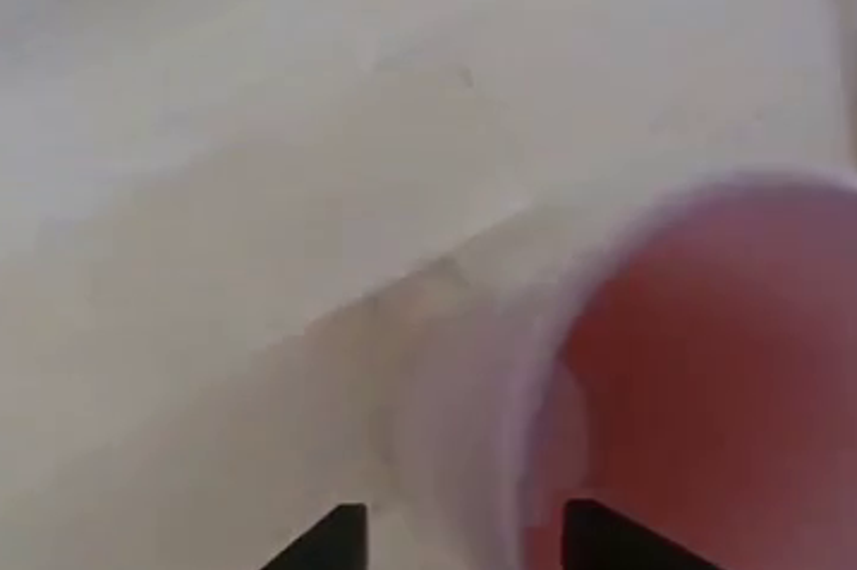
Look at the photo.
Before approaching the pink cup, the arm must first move 5.7 cm to the right and 0.8 cm up.
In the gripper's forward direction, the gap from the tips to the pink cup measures 3.9 cm.
